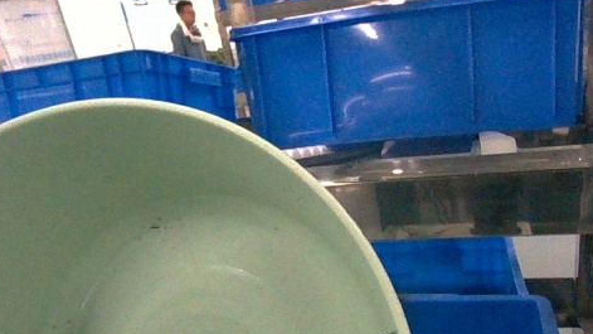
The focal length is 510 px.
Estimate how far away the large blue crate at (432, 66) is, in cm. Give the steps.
Actual size ≈ 45.2 cm
Endpoints: (245, 85), (580, 52)
Size in the image = √((580 - 245)² + (85 - 52)²) = 337 px
Distance = focal length · actual size / size in the image = 510 · 45.2 / 337 = 68.4 cm
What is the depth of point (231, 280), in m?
0.127
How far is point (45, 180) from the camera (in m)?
0.107
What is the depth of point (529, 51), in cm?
65.1
